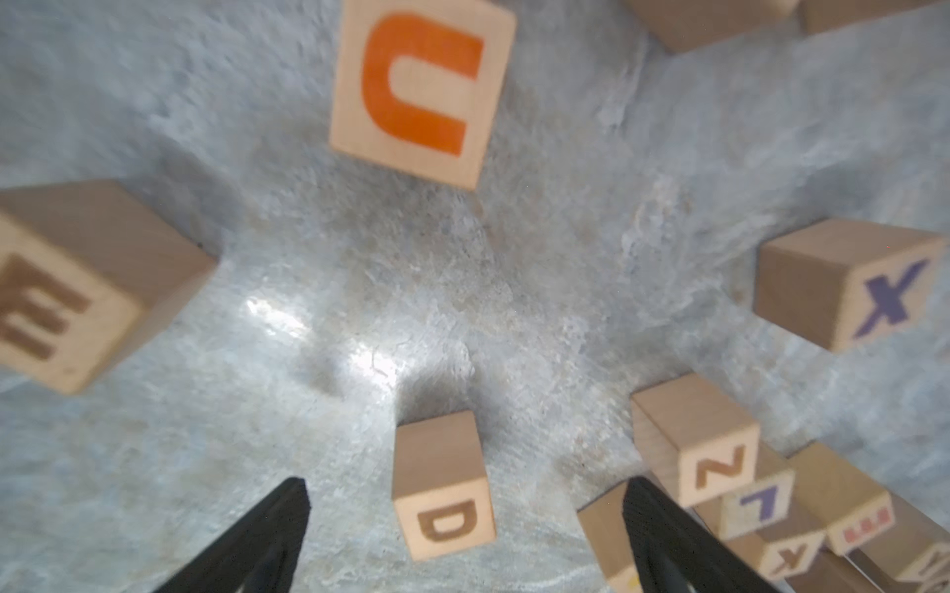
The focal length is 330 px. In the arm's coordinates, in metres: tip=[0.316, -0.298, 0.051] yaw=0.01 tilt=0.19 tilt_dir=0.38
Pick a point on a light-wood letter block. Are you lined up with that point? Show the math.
Light-wood letter block: pixel (423, 52)
Spot straight below the gripper: (461, 453)
Error right in the image ~ -0.007 m
Error up in the image ~ 0.099 m
Image right, in the arm's axes = (cos(yaw), sin(yaw)) = (cos(0.01), sin(0.01)) = (1.000, 0.010)
Image up, in the arm's axes = (-sin(yaw), cos(yaw)) = (-0.010, 1.000)
Move = error right * image right + error up * image up = -0.007 * (1.000, 0.010) + 0.099 * (-0.010, 1.000) = (-0.008, 0.099) m
New position = tip + move = (0.316, -0.298) + (-0.008, 0.099) = (0.308, -0.199) m
Distance to move = sqrt((-0.008)**2 + 0.099**2) = 0.099 m
Lined up (within 0.02 m)? 0.099 >= 0.02, so no
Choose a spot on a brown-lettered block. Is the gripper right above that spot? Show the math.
Brown-lettered block: pixel (100, 270)
Spot straight below the gripper: (461, 453)
Error right in the image ~ -0.073 m
Error up in the image ~ 0.064 m
Image right, in the arm's axes = (cos(yaw), sin(yaw)) = (cos(0.01), sin(0.01)) = (1.000, 0.010)
Image up, in the arm's axes = (-sin(yaw), cos(yaw)) = (-0.010, 1.000)
Move = error right * image right + error up * image up = -0.073 * (1.000, 0.010) + 0.064 * (-0.010, 1.000) = (-0.074, 0.063) m
New position = tip + move = (0.316, -0.298) + (-0.074, 0.063) = (0.242, -0.235) m
Distance to move = sqrt((-0.074)**2 + 0.063**2) = 0.097 m
Lined up (within 0.02 m)? 0.097 >= 0.02, so no
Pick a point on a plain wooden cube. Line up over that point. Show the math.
Plain wooden cube: pixel (846, 276)
Spot straight below the gripper: (461, 453)
Error right in the image ~ 0.114 m
Error up in the image ~ 0.052 m
Image right, in the arm's axes = (cos(yaw), sin(yaw)) = (cos(0.01), sin(0.01)) = (1.000, 0.010)
Image up, in the arm's axes = (-sin(yaw), cos(yaw)) = (-0.010, 1.000)
Move = error right * image right + error up * image up = 0.114 * (1.000, 0.010) + 0.052 * (-0.010, 1.000) = (0.113, 0.053) m
New position = tip + move = (0.316, -0.298) + (0.113, 0.053) = (0.429, -0.245) m
Distance to move = sqrt(0.113**2 + 0.053**2) = 0.125 m
Lined up before moving (within 0.02 m)? 0.125 >= 0.02, so no
